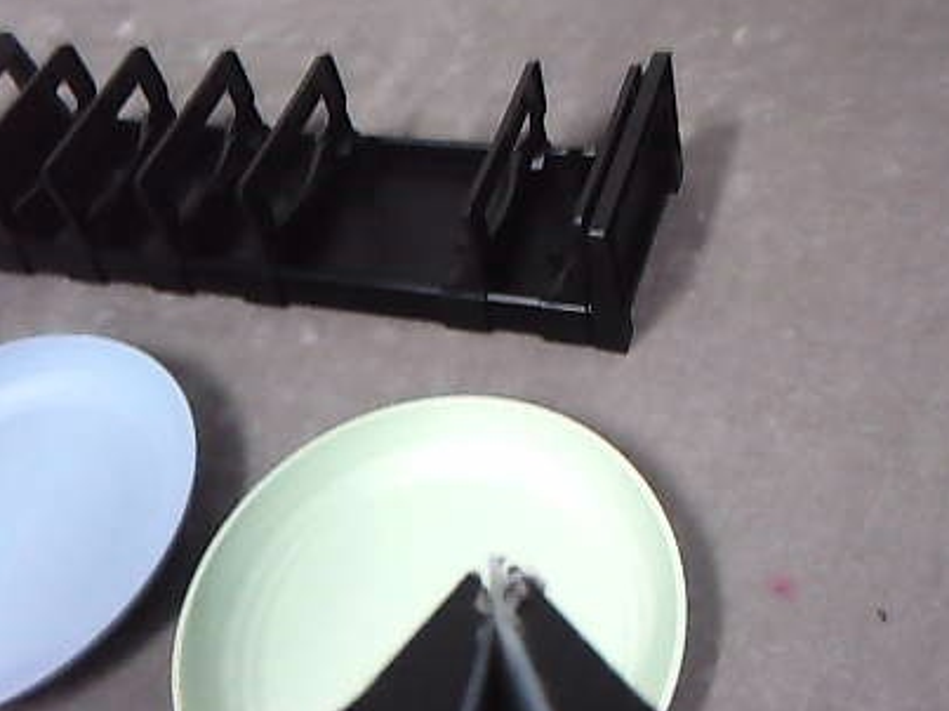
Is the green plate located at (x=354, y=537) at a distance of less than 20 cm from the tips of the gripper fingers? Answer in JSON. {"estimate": false}
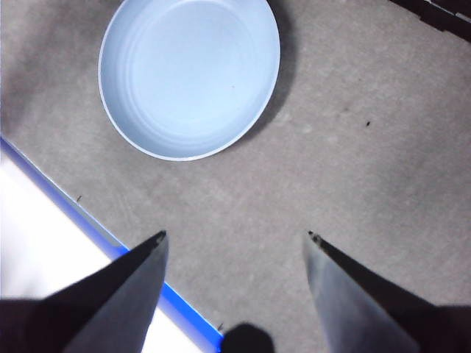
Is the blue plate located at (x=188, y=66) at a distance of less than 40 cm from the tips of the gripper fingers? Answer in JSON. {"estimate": true}
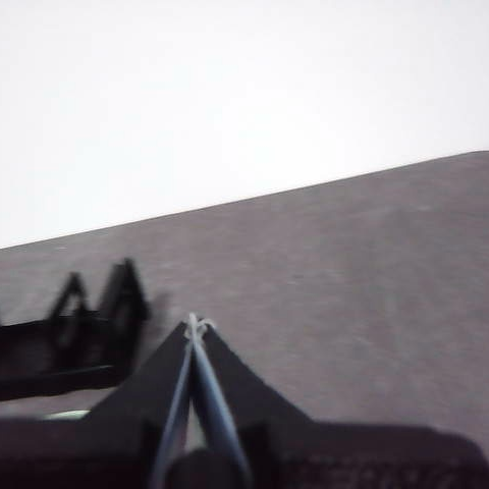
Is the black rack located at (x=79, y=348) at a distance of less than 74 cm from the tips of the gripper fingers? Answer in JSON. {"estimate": true}
